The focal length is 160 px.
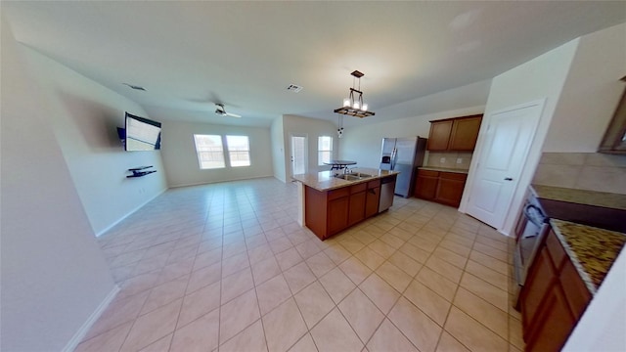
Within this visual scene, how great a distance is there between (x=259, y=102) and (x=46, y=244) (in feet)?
11.7

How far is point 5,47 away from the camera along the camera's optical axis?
3.29ft

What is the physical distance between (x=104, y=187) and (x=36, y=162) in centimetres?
243

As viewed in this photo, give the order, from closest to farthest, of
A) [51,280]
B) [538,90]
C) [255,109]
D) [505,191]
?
1. [51,280]
2. [538,90]
3. [505,191]
4. [255,109]

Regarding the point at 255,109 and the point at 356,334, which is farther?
the point at 255,109

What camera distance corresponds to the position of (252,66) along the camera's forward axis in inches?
89.0

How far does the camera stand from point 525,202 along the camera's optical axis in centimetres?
222

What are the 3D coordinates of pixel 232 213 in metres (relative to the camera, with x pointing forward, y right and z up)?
(3.36, -1.70, -0.79)

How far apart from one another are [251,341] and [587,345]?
1.64 m

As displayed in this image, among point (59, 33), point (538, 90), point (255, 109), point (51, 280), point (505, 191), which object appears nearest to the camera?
point (51, 280)

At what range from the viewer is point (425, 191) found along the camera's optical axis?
3.91m

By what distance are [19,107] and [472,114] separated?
5.87 metres

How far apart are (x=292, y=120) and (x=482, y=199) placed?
16.3ft

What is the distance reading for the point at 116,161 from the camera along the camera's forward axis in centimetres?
313

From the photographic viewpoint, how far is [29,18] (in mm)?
1423

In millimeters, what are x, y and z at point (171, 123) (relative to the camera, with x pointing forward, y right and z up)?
(5016, -4438, 1643)

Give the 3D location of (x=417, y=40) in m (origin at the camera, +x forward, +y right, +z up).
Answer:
(1.76, 1.15, 1.49)

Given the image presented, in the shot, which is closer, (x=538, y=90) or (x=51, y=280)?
(x=51, y=280)

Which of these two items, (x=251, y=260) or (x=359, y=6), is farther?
(x=251, y=260)

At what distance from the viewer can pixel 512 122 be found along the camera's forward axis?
244cm

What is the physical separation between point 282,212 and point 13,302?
2649 mm

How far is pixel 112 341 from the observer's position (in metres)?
1.21

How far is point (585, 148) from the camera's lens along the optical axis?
185 cm
